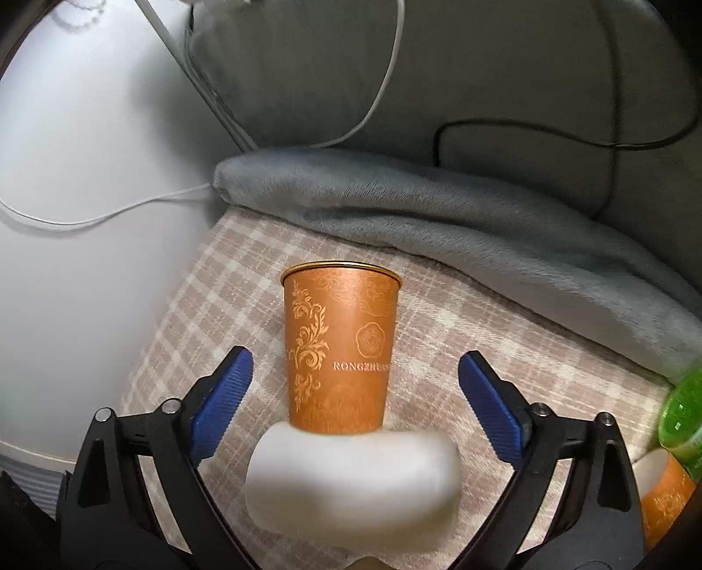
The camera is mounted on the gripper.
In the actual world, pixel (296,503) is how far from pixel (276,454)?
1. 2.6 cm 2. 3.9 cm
1

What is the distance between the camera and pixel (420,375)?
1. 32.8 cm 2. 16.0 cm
2

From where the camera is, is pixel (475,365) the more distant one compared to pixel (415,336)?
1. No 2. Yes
1

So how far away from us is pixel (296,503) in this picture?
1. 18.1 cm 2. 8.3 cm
2

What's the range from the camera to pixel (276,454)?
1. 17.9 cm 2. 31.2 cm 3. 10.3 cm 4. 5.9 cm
3

